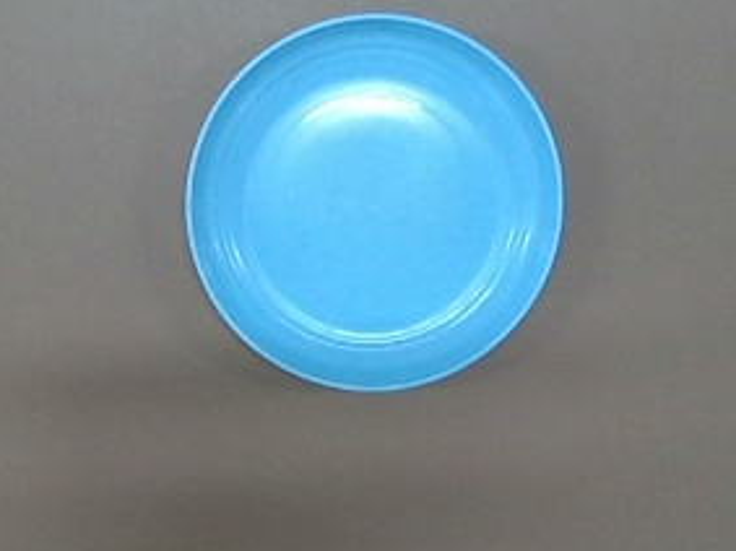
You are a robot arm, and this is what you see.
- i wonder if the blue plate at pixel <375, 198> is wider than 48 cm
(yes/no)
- No.
